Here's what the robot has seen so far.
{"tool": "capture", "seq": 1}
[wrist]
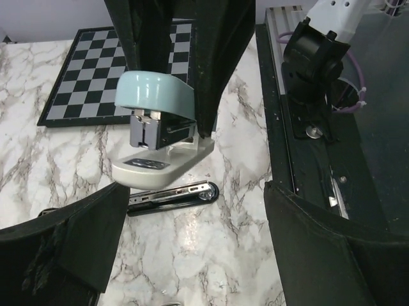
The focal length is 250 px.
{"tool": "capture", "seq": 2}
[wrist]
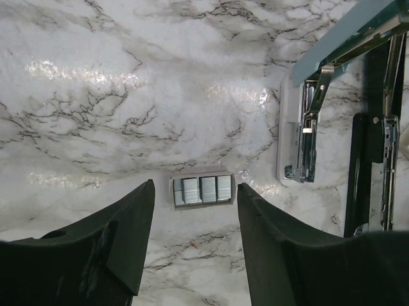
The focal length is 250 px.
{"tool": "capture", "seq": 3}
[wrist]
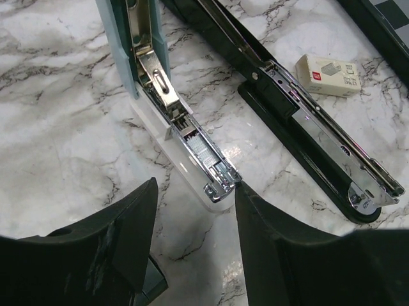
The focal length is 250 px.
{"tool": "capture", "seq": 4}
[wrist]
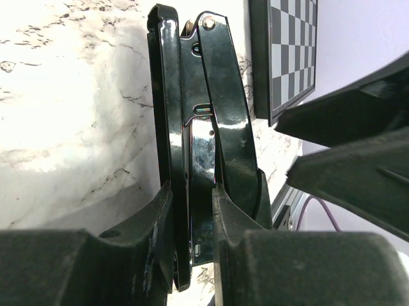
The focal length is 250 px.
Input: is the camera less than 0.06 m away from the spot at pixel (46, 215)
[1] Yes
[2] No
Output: 2
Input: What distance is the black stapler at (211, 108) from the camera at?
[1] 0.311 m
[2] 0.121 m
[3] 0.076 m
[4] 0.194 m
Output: 2
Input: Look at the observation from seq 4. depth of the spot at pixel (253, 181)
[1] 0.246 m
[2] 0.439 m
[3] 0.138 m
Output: 3
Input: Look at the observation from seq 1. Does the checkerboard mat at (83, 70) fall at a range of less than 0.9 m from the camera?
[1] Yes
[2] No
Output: 1
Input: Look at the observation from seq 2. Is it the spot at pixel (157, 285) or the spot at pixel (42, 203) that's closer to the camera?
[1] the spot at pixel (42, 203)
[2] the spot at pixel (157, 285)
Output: 1
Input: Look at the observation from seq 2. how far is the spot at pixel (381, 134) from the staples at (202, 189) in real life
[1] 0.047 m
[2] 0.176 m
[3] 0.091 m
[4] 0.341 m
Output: 2
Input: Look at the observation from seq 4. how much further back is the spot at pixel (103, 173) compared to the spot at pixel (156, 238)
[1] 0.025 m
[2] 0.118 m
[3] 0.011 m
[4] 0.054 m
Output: 4
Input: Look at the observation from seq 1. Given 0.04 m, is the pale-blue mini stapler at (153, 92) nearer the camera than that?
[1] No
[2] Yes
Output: 1
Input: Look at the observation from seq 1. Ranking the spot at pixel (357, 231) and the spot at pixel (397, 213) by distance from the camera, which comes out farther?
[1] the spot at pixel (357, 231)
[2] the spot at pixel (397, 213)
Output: 2
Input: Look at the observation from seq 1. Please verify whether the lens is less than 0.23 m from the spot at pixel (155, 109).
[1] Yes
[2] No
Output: 1
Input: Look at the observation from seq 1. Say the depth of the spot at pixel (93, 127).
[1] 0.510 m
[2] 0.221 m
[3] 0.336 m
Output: 1
